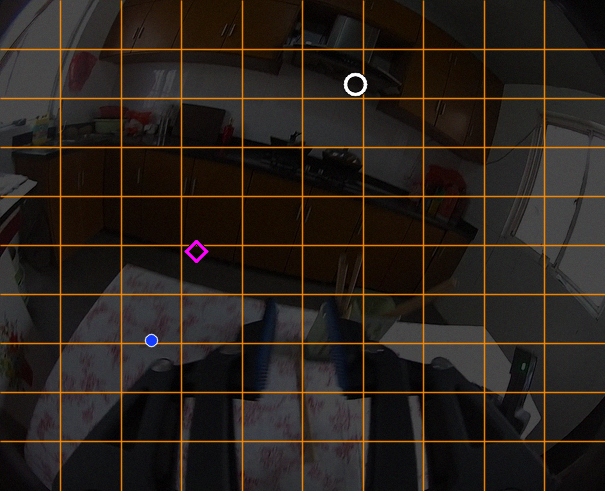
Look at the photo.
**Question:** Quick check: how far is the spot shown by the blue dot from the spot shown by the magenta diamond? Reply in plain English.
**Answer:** Approximately 1.34 meters.

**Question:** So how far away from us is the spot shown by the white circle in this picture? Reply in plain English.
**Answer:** It's roughly 1.55 meters from the lens.

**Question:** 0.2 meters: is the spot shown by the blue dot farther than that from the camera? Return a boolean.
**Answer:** True

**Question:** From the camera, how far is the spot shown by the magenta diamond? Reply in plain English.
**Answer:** Approximately 1.55 meters.

